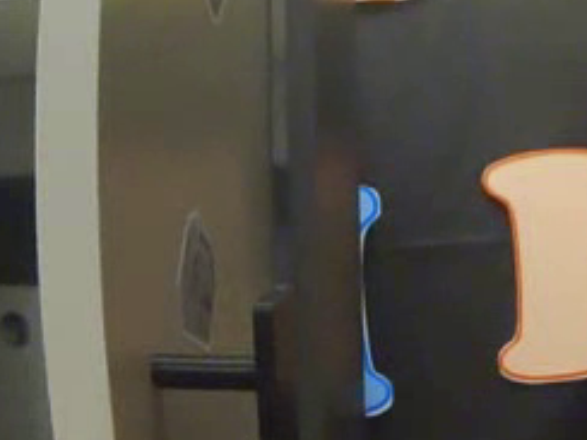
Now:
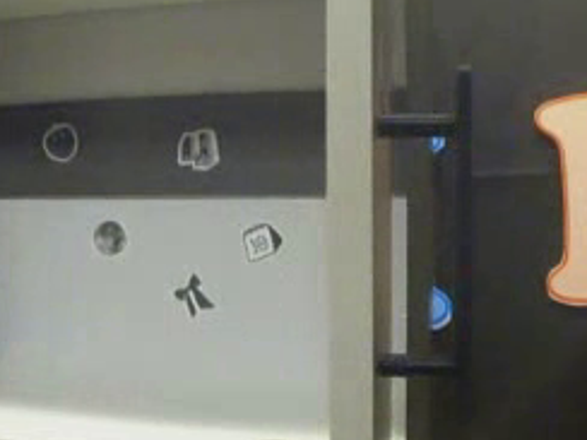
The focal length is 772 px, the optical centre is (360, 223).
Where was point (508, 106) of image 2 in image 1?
[453, 167]
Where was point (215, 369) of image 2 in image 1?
out of view
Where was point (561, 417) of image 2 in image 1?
out of view
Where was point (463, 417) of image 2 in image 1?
out of view
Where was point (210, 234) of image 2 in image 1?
hidden
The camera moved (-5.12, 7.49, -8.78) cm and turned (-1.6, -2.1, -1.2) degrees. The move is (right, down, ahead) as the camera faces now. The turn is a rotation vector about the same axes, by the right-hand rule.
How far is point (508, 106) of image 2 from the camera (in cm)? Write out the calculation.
In image 1: (453, 167)
Lens distortion: too large to triangulate
Depth by eye ≈ 102.5 cm
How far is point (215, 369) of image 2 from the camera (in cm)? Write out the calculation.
In image 1: out of view, so can't triangulate
Depth by eye ≈ 75.4 cm
